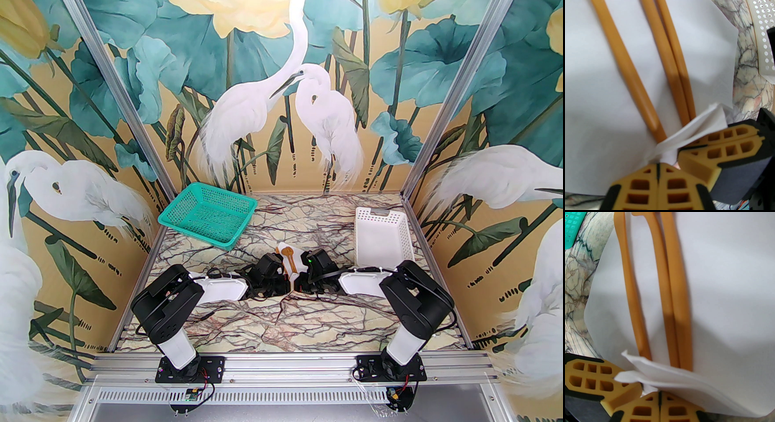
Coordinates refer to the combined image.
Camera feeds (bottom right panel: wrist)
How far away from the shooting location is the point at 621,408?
0.191 ft

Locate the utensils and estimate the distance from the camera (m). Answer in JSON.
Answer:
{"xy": [665, 294], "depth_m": 0.080}

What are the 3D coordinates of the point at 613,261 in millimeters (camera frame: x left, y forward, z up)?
(53, 115, 53)

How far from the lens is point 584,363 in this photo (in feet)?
0.30

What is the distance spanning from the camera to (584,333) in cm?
16.7

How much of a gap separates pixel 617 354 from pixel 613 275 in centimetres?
7.4

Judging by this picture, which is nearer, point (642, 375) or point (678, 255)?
point (678, 255)

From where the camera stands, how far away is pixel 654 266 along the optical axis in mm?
88

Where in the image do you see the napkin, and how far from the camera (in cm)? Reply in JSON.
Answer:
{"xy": [737, 294], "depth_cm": 6.2}

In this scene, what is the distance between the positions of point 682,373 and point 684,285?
4.9 centimetres

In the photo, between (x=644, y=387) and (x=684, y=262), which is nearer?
(x=684, y=262)

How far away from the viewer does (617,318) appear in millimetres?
115

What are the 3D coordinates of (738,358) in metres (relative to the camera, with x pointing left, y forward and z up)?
(-0.036, 0.063, -0.021)

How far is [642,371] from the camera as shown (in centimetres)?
9.3

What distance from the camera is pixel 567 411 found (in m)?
0.06

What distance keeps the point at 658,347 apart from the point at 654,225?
82 millimetres

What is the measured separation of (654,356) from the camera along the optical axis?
93 mm

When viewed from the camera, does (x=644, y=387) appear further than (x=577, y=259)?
No

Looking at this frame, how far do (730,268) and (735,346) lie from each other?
0.04 meters
